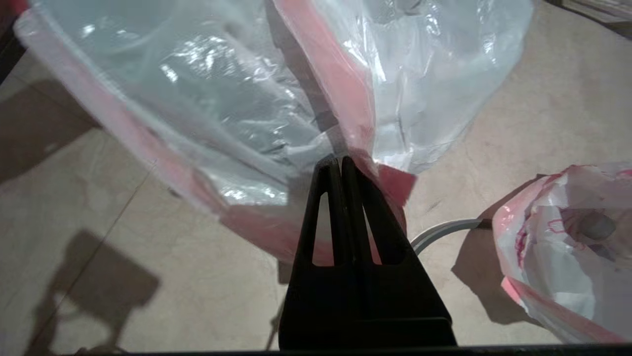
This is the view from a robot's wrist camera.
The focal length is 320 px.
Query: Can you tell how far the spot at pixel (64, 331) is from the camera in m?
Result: 0.441 m
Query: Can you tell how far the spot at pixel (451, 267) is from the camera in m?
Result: 0.418 m
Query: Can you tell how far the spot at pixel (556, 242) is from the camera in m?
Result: 0.345 m
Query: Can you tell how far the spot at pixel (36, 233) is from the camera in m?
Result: 0.469 m
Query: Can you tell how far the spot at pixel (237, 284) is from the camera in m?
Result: 0.436 m
